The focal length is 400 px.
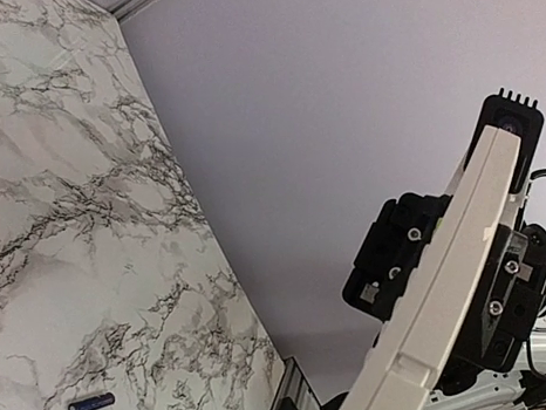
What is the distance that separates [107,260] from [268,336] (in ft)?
1.287

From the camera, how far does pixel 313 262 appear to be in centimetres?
65.0

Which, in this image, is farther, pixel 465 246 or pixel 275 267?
pixel 275 267

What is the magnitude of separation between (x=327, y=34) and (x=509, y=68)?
1.026ft

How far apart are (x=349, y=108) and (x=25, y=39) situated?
1.573 ft

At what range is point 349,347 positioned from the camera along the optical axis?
0.649 metres

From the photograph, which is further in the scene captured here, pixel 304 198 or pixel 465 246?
pixel 304 198

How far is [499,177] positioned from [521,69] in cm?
60.7

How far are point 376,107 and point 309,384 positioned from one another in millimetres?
502

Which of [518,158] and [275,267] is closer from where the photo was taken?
[518,158]

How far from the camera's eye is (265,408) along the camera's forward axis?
0.492 m

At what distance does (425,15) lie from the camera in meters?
0.582

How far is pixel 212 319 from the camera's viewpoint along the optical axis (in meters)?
0.498

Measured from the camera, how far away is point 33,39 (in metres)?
0.385

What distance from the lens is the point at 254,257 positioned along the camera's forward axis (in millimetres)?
669

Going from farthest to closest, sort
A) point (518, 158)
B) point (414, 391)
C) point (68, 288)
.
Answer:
point (68, 288)
point (518, 158)
point (414, 391)

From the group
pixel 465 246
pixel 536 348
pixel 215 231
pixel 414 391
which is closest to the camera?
pixel 414 391

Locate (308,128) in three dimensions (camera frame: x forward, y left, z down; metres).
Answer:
(0.637, -0.057, -0.125)

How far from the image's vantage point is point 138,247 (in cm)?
42.5

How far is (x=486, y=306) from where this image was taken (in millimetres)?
134

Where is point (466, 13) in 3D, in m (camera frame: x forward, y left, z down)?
(0.567, -0.319, -0.336)

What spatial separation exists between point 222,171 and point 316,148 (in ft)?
0.539

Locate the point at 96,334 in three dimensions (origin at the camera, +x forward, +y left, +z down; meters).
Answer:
(0.301, 0.152, 0.106)
